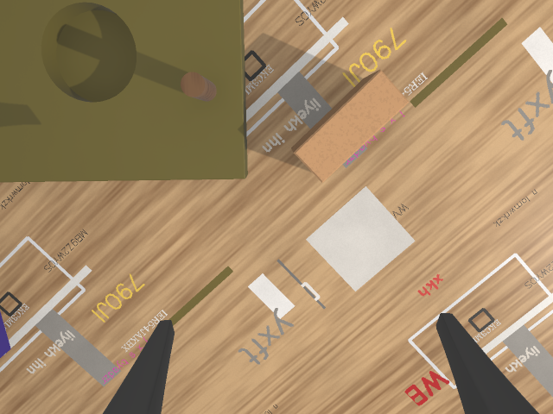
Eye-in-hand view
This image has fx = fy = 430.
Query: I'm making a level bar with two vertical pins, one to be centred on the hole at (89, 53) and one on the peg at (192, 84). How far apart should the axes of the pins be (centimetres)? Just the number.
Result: 6.4
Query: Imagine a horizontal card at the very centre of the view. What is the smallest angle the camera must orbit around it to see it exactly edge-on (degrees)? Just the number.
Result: 79
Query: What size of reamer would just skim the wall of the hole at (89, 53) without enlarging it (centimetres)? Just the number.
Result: 5.0
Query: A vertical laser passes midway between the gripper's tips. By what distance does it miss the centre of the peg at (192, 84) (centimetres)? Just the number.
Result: 8.9
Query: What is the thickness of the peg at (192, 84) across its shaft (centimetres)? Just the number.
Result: 1.1
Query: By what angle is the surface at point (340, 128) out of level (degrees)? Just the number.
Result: 0
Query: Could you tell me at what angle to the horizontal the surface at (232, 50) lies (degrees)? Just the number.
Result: 0
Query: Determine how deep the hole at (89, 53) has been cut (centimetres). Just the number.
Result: 1.6
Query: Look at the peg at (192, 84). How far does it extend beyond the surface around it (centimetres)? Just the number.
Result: 3.7
